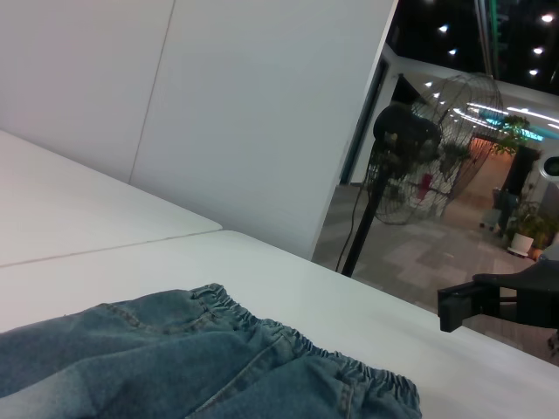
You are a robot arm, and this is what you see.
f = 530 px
Compare the depth of the surface at (300, 128) and the waistband located at (297, 340); which is closer to the camera?
Answer: Should be the waistband located at (297, 340).
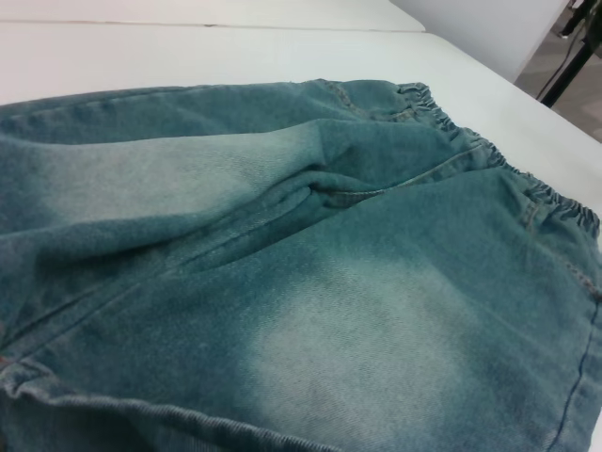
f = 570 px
Compare the depth of the dark stand leg located at (566, 76) and the shorts located at (329, 283); which is closer to the camera?
Answer: Should be the shorts.
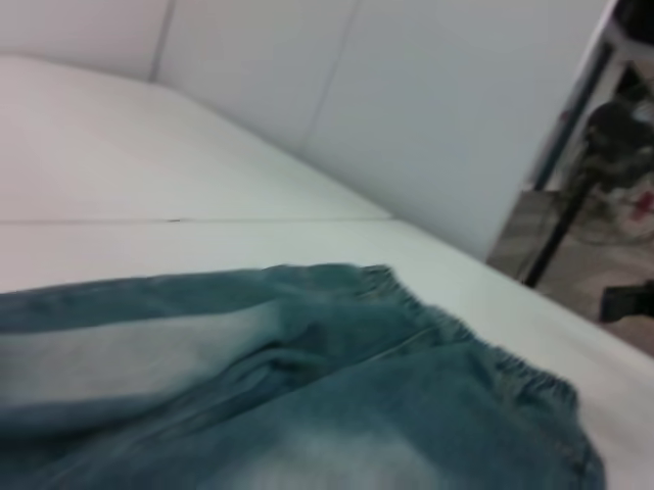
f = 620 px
Compare the depth of the surface at (444, 125) and the shorts located at (337, 399); which is closer to the camera?
Answer: Should be the shorts located at (337, 399).
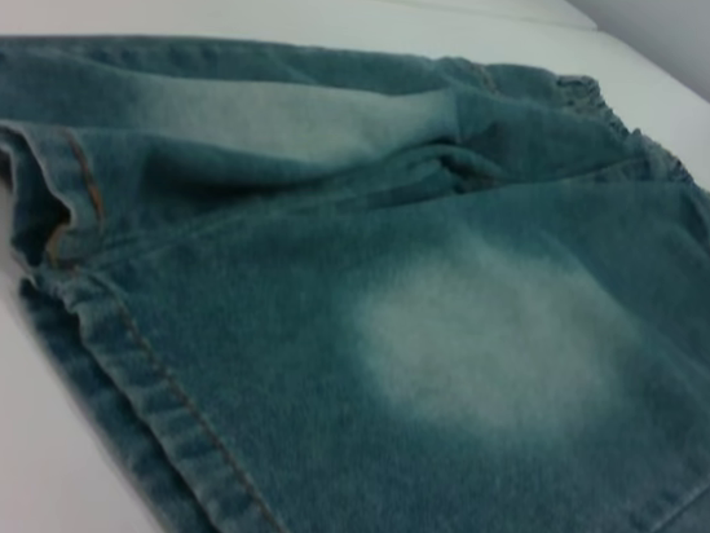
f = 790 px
Compare the depth of the surface at (384, 52) and the stitched hem located at (145, 379); which is closer to the camera?
Answer: Should be the stitched hem located at (145, 379).
